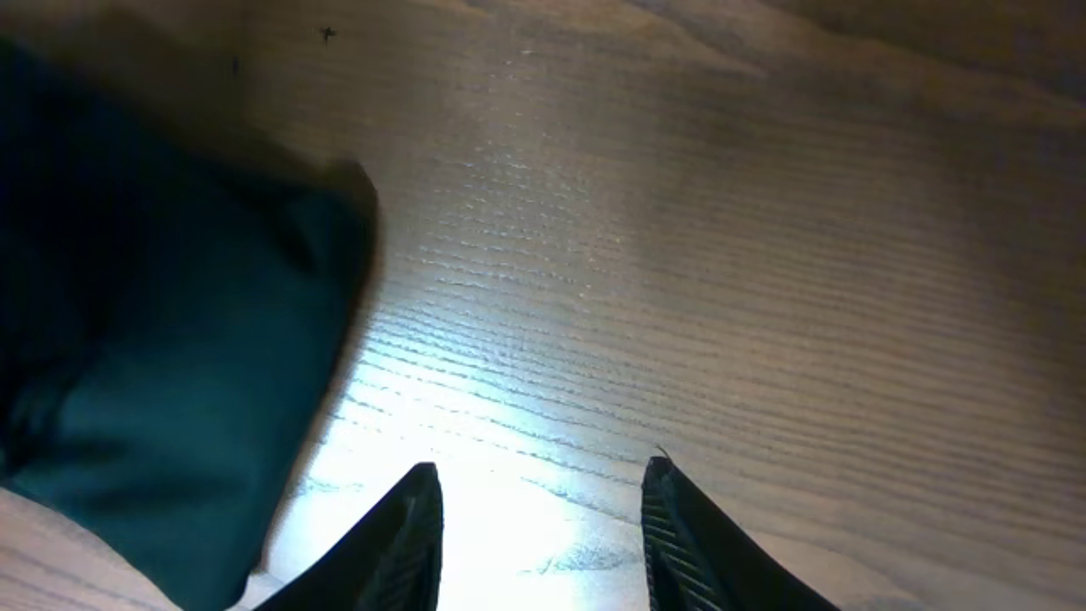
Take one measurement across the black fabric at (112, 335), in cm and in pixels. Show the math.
Real span ≈ 15.1 cm
Edge pixels: (37, 500), (195, 158)
Span in the image = √((195 − 37)² + (500 − 158)²) = 377 px
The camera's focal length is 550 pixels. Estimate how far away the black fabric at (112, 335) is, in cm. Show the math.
Distance from the camera = focal length × real span / span in the image = 550 × 15.1 / 377 = 22.0 cm
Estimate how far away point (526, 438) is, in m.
0.216
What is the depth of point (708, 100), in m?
0.199
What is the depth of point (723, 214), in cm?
20.3
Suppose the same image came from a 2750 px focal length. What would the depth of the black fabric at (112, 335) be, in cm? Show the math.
Distance from the camera = focal length × real span / span in the image = 2750 × 15.1 / 377 = 110.1 cm
